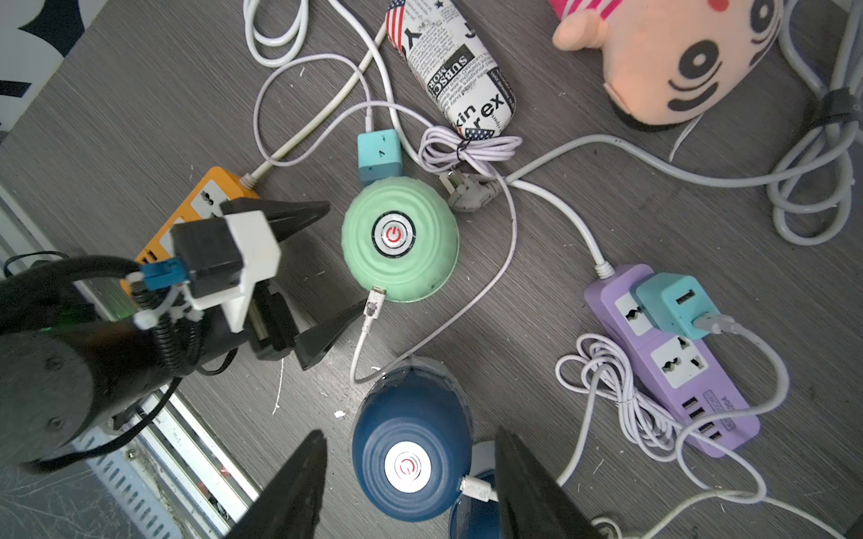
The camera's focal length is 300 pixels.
[request] Is the purple power strip seen at (672, 354) positioned less than 60 centimeters from the arm's fingertips?
[reply] Yes.
[request] Is the orange power strip seen at (206, 196) positioned less than 10 centimeters from the arm's fingertips?
[reply] No.
